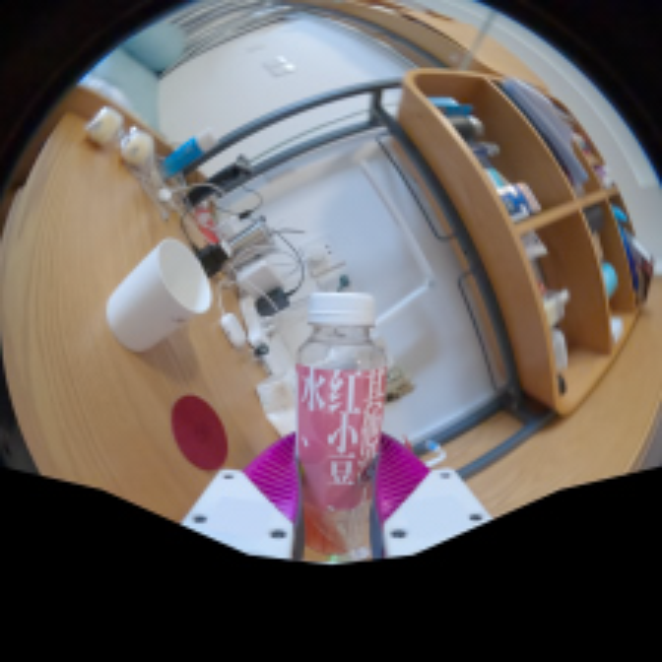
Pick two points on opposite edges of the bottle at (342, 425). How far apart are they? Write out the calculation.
Physical size ≈ 3.7 cm
Endpoints: (299, 425), (379, 425)
Size in pixels = 379 − 299 = 80 px
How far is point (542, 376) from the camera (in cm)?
39.2
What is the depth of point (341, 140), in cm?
55.9
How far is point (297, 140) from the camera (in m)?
0.563
